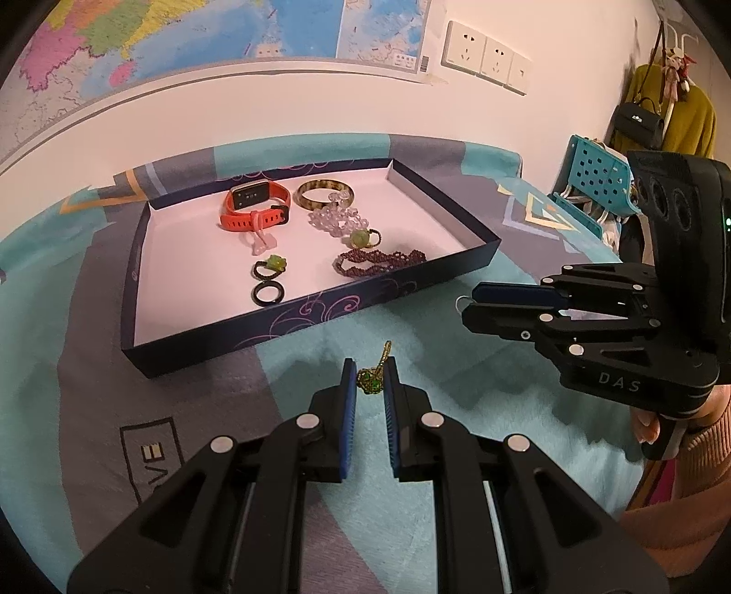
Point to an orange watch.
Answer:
(256,206)

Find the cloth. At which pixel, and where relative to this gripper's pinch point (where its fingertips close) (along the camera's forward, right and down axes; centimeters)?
(457, 379), offset (3.5, 5.7, 1.9)

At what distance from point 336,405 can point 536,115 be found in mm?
742

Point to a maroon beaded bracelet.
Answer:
(379, 263)

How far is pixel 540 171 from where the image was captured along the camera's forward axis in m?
0.64

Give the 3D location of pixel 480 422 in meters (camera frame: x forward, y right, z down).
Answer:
(0.147, 0.068, 0.077)

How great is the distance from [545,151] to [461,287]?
681mm

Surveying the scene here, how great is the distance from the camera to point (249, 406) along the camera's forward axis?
13.5cm

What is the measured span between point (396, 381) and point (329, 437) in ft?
0.11

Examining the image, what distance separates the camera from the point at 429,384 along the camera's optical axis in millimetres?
162

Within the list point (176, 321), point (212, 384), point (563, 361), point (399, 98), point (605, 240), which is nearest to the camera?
point (563, 361)

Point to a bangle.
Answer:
(322, 192)

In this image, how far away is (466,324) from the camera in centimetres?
15.5

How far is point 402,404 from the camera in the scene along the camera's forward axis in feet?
0.29

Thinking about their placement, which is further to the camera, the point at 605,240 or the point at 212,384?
the point at 605,240

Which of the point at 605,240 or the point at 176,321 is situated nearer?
the point at 176,321

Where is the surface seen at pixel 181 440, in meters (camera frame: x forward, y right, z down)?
(0.111, -0.100, 0.079)

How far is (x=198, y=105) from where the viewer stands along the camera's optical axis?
236mm

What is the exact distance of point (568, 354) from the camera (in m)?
0.09

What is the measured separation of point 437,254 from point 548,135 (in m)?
0.65

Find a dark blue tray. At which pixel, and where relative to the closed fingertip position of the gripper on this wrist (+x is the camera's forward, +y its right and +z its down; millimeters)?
(315, 311), offset (38, -31, -25)

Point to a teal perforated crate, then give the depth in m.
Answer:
(594,178), 0.586 m

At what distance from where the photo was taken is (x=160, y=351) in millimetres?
121
